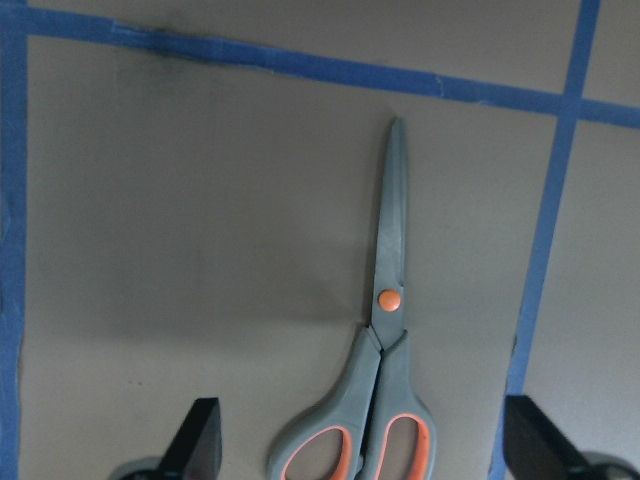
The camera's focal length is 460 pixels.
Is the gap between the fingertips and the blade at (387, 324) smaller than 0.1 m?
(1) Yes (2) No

1

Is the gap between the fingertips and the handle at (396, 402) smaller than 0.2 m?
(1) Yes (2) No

1

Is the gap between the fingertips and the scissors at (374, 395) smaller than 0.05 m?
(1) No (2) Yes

1

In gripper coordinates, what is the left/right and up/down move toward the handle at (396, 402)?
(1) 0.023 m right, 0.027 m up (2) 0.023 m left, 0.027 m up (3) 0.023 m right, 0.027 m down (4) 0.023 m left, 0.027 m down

3

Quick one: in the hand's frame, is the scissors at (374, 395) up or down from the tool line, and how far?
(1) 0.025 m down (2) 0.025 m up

1

